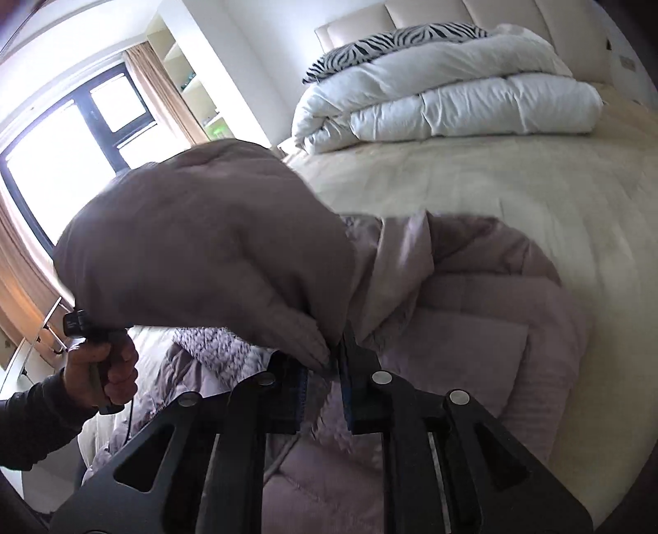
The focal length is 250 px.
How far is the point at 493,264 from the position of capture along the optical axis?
0.181 meters

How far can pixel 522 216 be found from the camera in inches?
9.74

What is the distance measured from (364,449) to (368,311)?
10.4 cm

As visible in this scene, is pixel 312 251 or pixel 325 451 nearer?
pixel 312 251

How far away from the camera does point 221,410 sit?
65 mm

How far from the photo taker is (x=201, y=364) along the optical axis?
28.1cm

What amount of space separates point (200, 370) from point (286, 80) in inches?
81.38

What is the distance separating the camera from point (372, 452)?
142 mm

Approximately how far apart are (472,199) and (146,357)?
2.043 feet

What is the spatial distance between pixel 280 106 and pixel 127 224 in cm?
212.2

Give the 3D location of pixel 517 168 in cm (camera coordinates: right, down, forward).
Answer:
(34.2, -17.1, 31.5)

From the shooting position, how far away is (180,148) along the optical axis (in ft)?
6.214

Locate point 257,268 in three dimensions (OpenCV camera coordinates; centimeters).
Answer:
(-2.0, 0.1, 8.0)

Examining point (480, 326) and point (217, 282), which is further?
point (480, 326)

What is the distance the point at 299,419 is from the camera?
66 millimetres

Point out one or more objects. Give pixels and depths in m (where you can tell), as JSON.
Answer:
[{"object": "window", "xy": [62, 144]}, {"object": "jacket", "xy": [473, 329], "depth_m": 0.163}]

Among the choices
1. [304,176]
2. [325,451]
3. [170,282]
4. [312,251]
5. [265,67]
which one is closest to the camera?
[170,282]

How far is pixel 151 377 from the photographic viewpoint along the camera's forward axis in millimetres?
327
